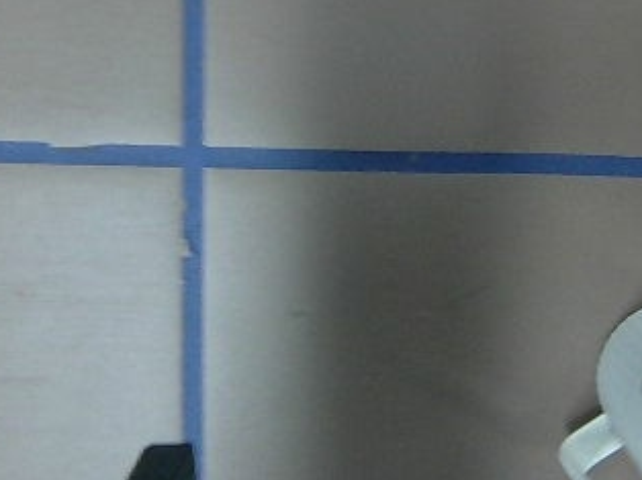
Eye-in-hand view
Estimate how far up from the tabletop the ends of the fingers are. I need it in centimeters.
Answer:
30.5 cm
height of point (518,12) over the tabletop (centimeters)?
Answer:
0.0 cm
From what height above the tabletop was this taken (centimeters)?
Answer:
45.9 cm
